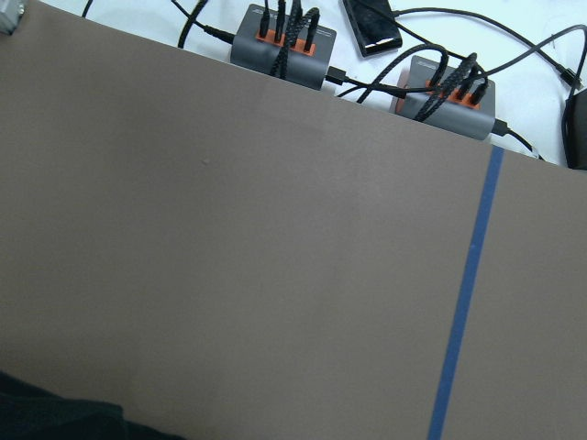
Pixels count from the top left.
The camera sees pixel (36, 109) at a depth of 29.8 cm.
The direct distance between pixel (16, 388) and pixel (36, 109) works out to 18.8 cm.
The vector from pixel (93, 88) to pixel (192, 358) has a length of 20.5 cm.
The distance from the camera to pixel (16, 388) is 26.9 cm.
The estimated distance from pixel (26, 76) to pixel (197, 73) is 12.0 cm.
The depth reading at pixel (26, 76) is 30.0 cm.
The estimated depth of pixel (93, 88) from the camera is 30.5 cm.
